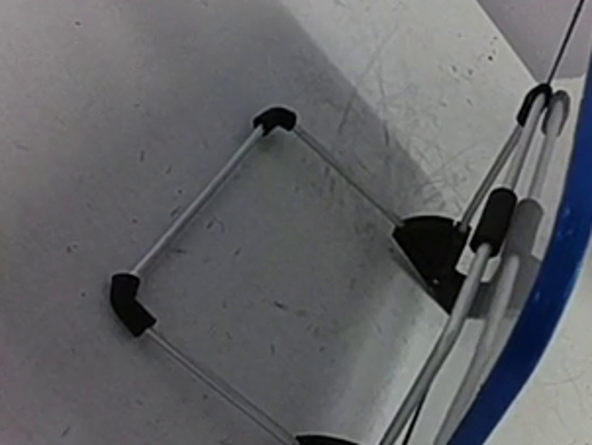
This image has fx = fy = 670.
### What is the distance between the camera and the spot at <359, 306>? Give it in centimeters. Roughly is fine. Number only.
35

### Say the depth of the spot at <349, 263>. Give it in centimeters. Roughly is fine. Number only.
36

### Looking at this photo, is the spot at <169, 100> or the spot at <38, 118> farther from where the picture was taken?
spot at <169, 100>

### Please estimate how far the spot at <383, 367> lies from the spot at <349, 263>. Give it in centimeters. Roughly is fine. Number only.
6

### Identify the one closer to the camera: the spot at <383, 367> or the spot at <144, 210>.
spot at <144, 210>

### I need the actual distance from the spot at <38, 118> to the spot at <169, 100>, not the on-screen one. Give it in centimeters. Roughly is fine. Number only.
7

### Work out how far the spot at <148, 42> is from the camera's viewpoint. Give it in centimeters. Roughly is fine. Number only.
33

